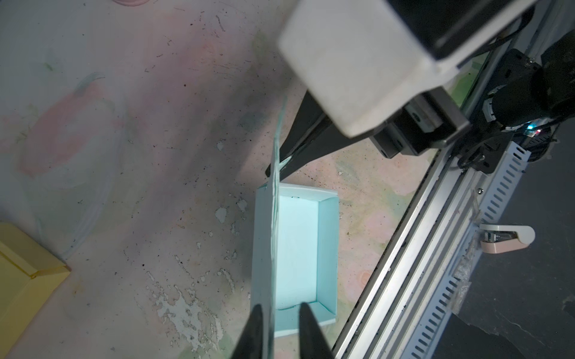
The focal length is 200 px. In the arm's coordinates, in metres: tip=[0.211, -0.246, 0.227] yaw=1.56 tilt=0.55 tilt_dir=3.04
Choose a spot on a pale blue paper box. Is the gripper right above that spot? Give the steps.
Pale blue paper box: at (308, 208)
Where the gripper would land: (269, 242)
Offset right in the image ≈ 0.055 m
Offset up in the image ≈ 0.049 m
Image right, in the arm's axes = (cos(yaw), sin(yaw)) = (cos(1.56), sin(1.56)) = (0.011, 1.000)
Image up, in the arm's axes = (-sin(yaw), cos(yaw)) = (-1.000, 0.011)
Move = offset right * image right + offset up * image up = 0.055 * (0.011, 1.000) + 0.049 * (-1.000, 0.011) = (-0.048, 0.056) m
New position = tip + move = (0.211, -0.246) + (-0.048, 0.056) = (0.163, -0.190) m
Length of the move = sqrt((-0.048)^2 + 0.056^2) = 0.074 m
Lined up (within 0.02 m)? 0.074 >= 0.02, so no
